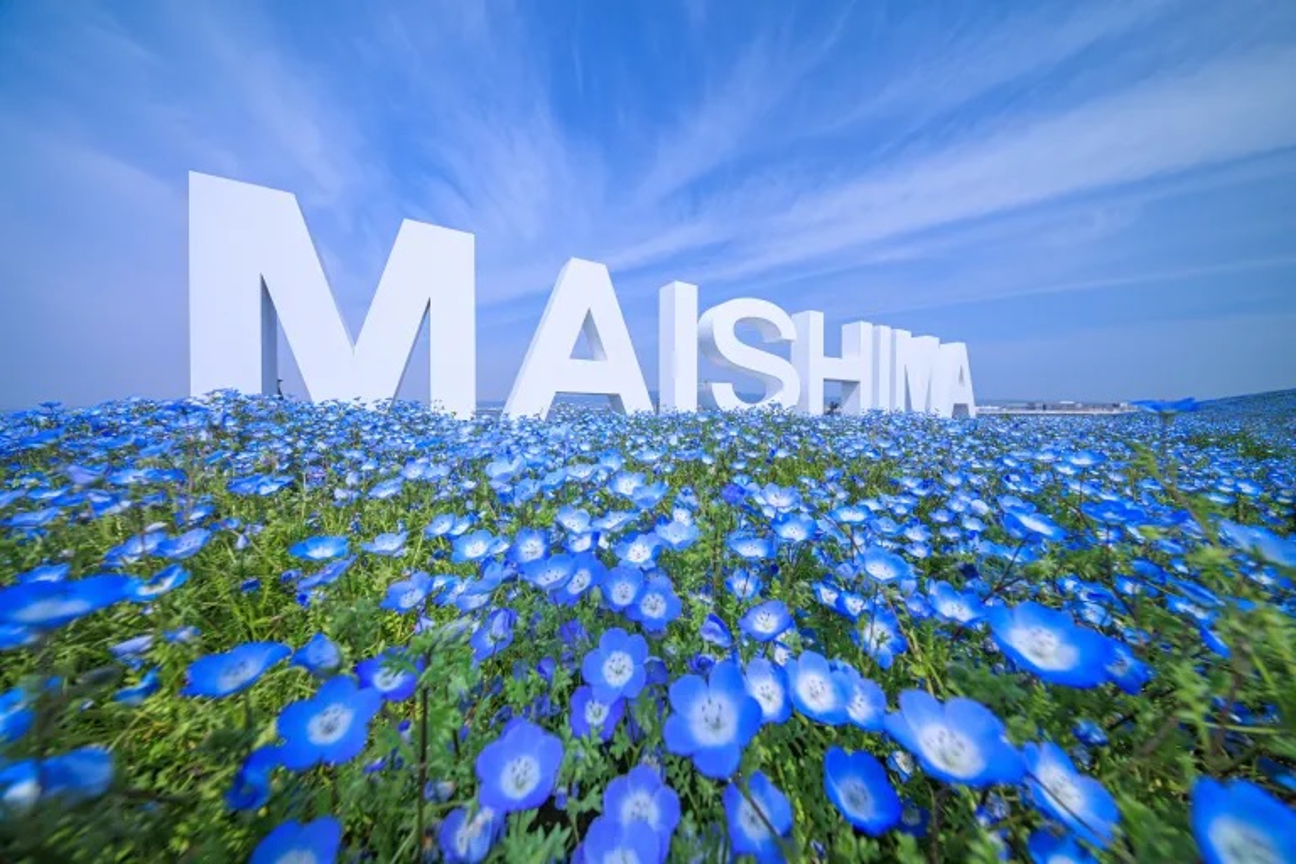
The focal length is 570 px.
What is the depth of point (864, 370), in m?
6.384
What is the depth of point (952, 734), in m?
0.981
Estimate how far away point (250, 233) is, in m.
3.438
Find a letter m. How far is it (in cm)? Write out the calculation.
Pixel: (297, 297)
Edges: (189, 267), (473, 345)
Span in the image = sqrt((473 - 189)^2 + (345 - 267)^2) = 295 px
True span: about 185.2 cm
Depth = focal length * true span / span in the image = 570 * 185.2 / 295 = 357.8 cm
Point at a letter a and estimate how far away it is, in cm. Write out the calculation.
Pixel: (559, 341)
Edges: (545, 415), (599, 264)
Span in the image = sqrt((599 - 545)^2 + (415 - 264)^2) = 160 px
True span: about 125.2 cm
Depth = focal length * true span / span in the image = 570 * 125.2 / 160 = 446.0 cm
